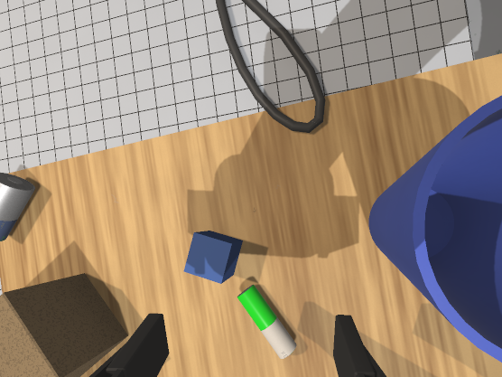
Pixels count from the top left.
Viewed through the wrist-mounted camera, the cup is displaced vertically from the gripper's boresight by 3.4 cm up.
The approach depth from the fingertips to the battery at 267,322 is about 5.3 cm.
The planar move that aligns the end effector with the battery at 3,204 is 19.8 cm left and 3.3 cm up.
For a straight-on approach to the box at 41,346, shift the end effector 12.5 cm left and 3.6 cm down.
